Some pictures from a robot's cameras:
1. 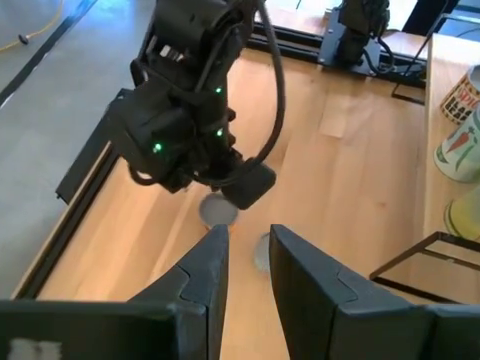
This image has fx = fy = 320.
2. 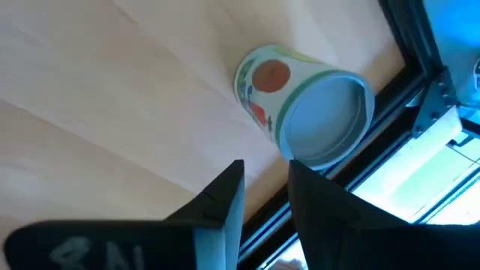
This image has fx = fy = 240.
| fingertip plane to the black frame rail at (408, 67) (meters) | 0.169 |
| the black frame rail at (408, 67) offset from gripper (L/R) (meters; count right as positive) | 0.166 |
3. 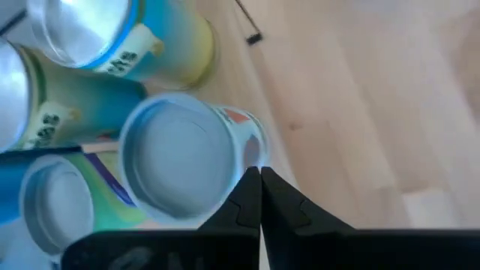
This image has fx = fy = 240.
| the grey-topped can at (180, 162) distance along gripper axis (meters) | 0.015 |
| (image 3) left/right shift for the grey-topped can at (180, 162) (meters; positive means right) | -0.042 |
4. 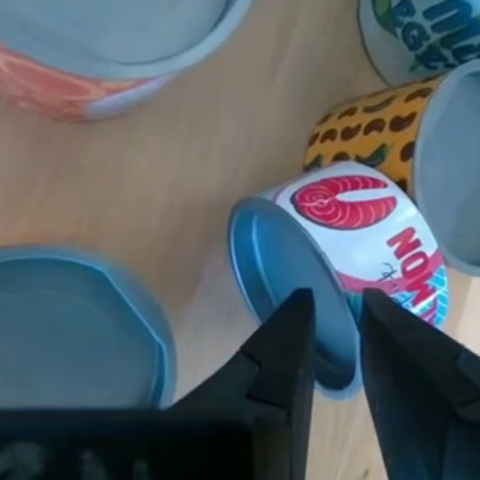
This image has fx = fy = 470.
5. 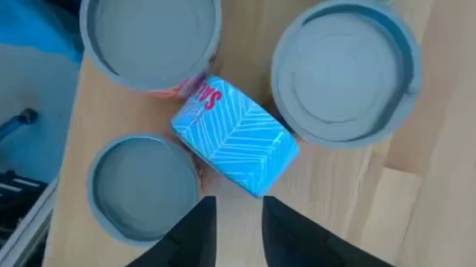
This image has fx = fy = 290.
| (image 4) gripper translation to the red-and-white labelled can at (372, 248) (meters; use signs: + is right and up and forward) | 0.008, 0.010, 0.014 |
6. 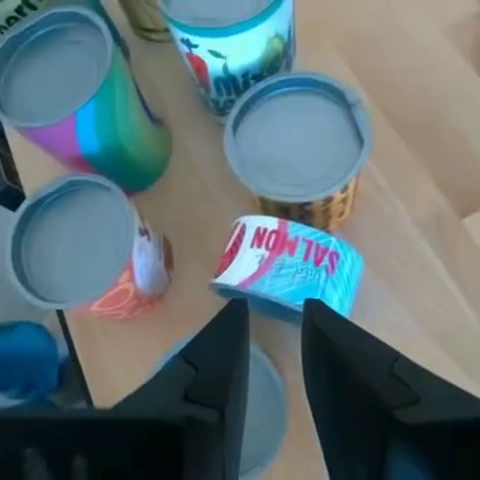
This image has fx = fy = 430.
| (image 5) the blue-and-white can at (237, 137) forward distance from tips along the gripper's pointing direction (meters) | 0.032 |
